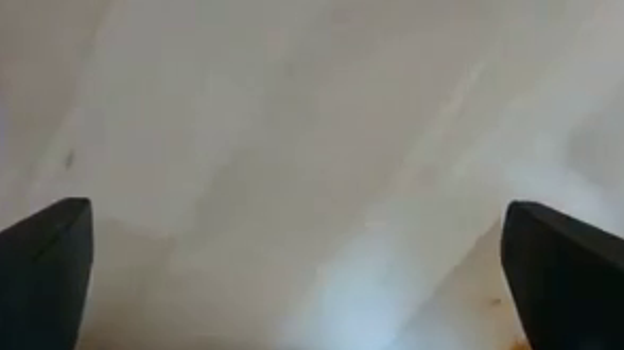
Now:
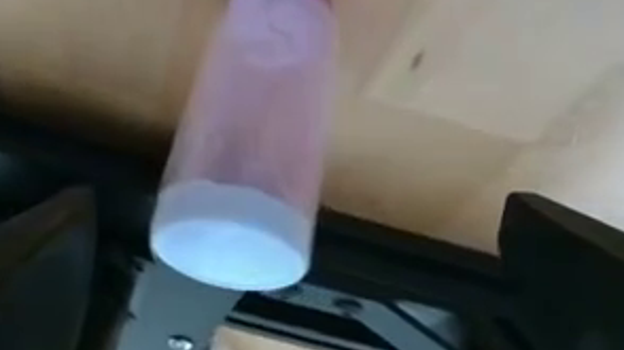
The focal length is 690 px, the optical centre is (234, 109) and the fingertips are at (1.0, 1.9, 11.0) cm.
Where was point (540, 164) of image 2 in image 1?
[188, 261]
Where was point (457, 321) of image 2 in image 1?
out of view
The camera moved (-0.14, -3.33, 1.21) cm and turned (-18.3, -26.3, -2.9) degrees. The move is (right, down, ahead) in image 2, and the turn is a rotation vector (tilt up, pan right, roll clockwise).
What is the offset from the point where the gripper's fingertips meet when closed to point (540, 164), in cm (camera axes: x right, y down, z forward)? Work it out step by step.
Match in image 1: (188, 261)
Lens distortion: small
Corrected for the turn = (188, 261) rotated by (18.3, 26.3, 2.9) degrees = (518, 43)
Shift in y = 43 − 164 = -121 px
Pixels from centre = 43 − 109 = -66 px
Depth = (focal length × move down − pixels from centre × move ahead) ÷ shift = (690 × (-3.33) − (-66) × 1.21) ÷ (-121) = (-2297.7 − (-79.86)) ÷ (-121) = -2217.84 ÷ (-121) = 18.3 cm
Right of the camera = (x − centre x) × depth ÷ focal length = (540 − 234) × 18.3 ÷ 690 = 8.1 cm
Down from the camera = (y − centre y) × depth ÷ focal length = (164 − 109) × 18.3 ÷ 690 = 1.5 cm
Offset = (right, down, depth) − fingertips = (8.1, 1.5, 18.3) − (1.0, 1.9, 11.0) = (7.1, -0.4, 7.3) cm
Would closing now pinch that exact spot? no
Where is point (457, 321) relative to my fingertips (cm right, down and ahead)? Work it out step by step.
Match in image 1: out of view, so can't triangulate
Estimated depth ≈ 21.1 cm
Right of the camera = (x − centre x) × depth ÷ focal length = (457 − 234) × 21.1 ÷ 690 = 6.8 cm
Down from the camera = (y − centre y) × depth ÷ focal length = (321 − 109) × 21.1 ÷ 690 = 6.5 cm
Offset = (right, down, depth) − fingertips = (6.8, 6.5, 21.1) − (1.0, 1.9, 11.0) = (5.8, 4.6, 10.1) cm
Would closing now pinch that exact spot? no
